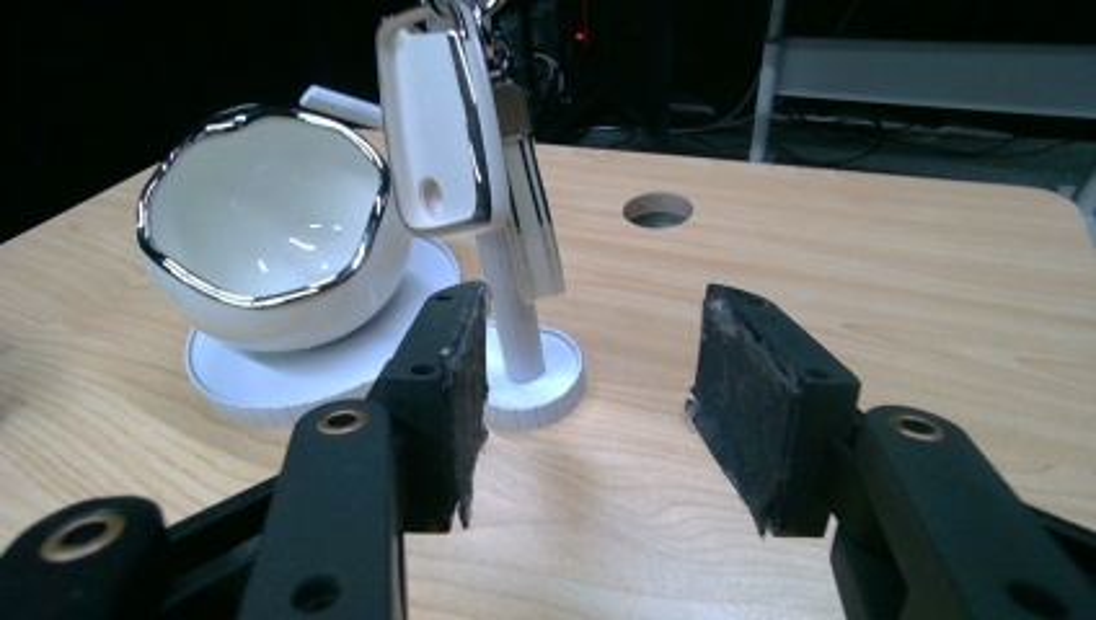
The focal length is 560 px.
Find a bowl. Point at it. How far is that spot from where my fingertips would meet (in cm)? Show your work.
Where the fingertips would meet: at (591, 342), depth ~ 11.2 cm
Bowl: at (275, 238), depth ~ 34.1 cm
Forward = object depth - fingertip depth = 34.1 - 11.2 = 22.9 cm
Right of the fingertips ~ -17.4 cm
Down from the fingertips ~ -5.0 cm
Straight-line distance = sqrt(forward**2 + right**2 + down**2) = sqrt(22.9**2 + (-17.4)**2 + (-5.0)**2) = 29.2 cm
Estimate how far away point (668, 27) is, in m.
1.454
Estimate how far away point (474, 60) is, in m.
0.164
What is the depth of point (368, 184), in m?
0.324
